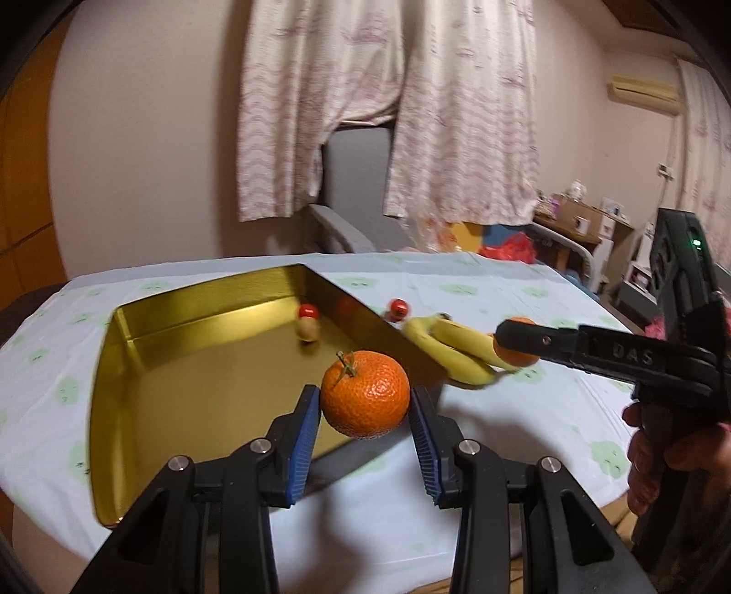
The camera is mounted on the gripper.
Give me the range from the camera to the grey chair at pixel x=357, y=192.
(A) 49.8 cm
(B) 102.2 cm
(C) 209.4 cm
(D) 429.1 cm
(B)
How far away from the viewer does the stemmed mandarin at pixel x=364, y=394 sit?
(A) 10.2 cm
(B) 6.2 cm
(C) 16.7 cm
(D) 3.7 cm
(A)
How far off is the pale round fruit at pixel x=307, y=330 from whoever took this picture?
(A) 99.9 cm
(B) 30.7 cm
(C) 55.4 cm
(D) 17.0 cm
(B)
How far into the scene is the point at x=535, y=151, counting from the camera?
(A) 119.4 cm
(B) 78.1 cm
(A)
